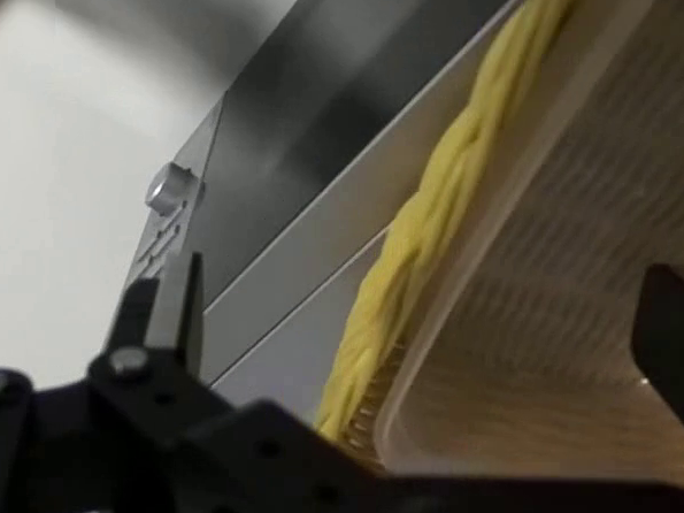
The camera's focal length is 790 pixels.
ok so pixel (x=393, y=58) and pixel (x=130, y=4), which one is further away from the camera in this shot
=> pixel (x=130, y=4)
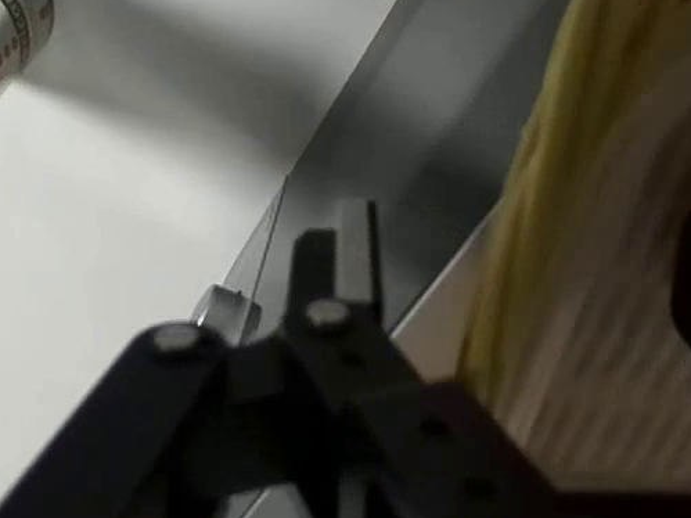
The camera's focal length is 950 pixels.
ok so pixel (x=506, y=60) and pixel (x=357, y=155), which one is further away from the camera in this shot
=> pixel (x=357, y=155)
